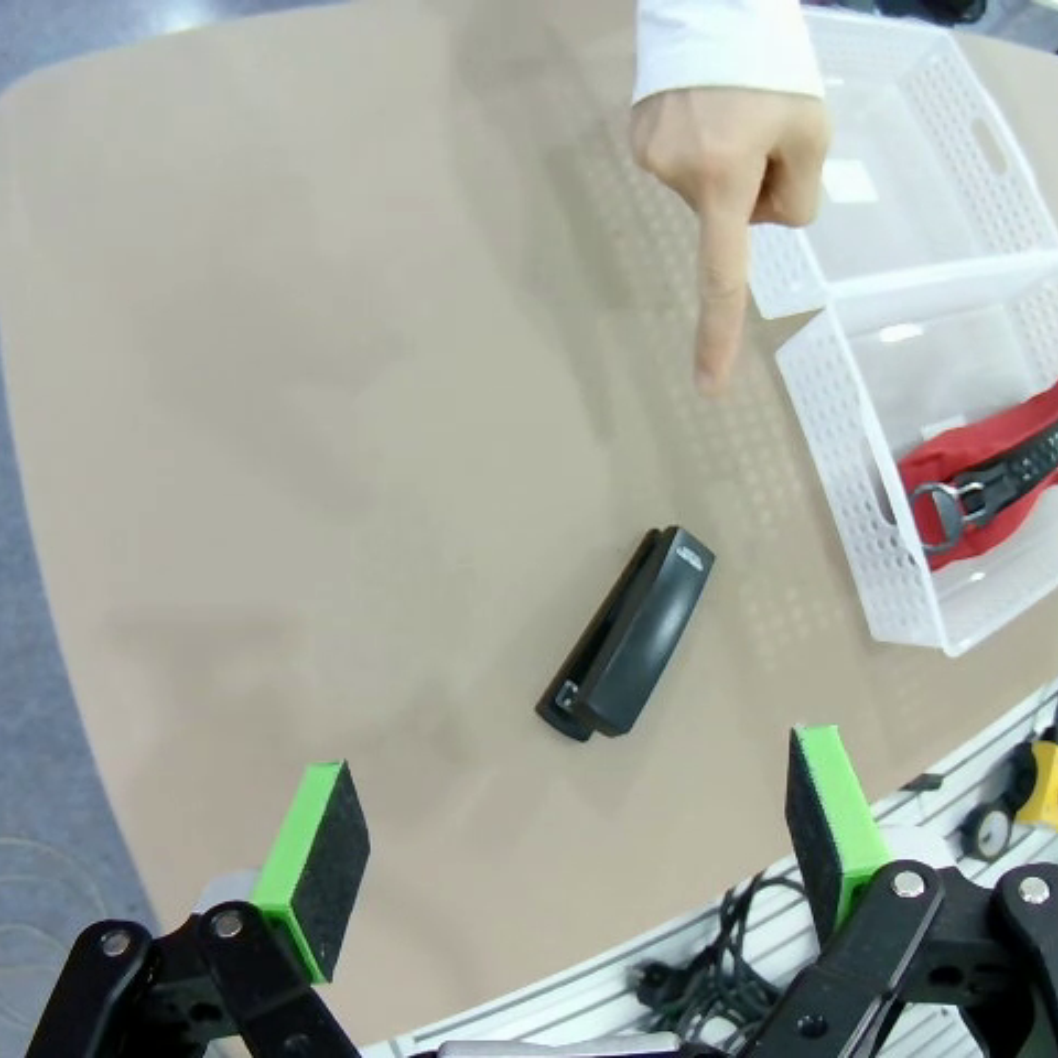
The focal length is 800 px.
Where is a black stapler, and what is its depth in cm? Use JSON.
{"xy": [602, 688], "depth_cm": 36.4}
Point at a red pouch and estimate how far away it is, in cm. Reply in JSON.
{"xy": [940, 461], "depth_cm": 42.5}
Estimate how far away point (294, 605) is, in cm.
38.4
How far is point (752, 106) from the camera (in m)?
0.273
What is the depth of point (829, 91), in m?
0.530
